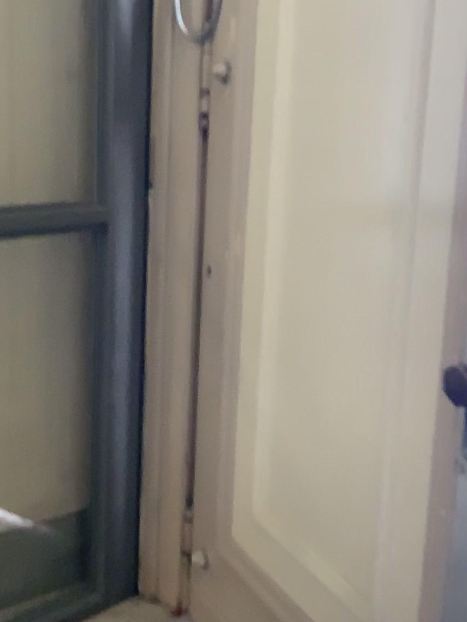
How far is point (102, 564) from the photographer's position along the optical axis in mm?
2597

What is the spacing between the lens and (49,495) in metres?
2.65

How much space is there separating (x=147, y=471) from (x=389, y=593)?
1035 mm

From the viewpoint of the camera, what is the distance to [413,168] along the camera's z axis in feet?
5.07

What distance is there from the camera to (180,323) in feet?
7.87

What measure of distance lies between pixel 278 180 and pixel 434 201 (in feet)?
1.71

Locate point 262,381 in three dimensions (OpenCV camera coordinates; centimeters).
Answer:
(7, 16, 208)

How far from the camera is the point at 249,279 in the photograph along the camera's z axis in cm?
205

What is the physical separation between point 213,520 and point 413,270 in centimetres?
106

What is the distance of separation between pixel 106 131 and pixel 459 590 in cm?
140

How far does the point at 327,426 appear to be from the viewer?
187 cm

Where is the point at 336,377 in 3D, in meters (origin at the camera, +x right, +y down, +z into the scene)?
(0.21, 0.13, 1.83)

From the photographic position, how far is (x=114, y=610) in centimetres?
258

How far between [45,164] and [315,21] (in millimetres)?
941

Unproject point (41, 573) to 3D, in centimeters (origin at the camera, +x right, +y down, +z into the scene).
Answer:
(-56, 77, 264)

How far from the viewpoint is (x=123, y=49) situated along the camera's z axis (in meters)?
2.21

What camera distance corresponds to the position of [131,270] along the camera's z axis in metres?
2.36
